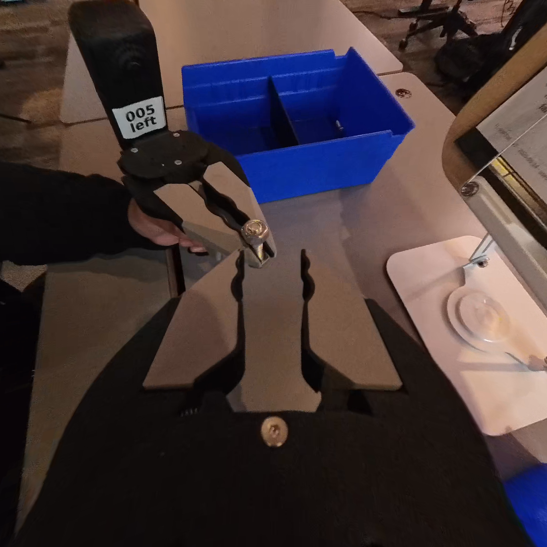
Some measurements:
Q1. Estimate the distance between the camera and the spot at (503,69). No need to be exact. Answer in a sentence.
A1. That's 0.18 m.

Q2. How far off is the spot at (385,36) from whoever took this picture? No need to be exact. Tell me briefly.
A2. Somewhere near 2.16 m.

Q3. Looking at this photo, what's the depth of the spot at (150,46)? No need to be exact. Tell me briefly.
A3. Estimated at 0.15 m.

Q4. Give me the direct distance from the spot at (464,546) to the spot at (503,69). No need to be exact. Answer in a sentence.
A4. I'd say 0.29 m.

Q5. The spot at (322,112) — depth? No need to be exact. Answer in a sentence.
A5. I'd say 0.45 m.

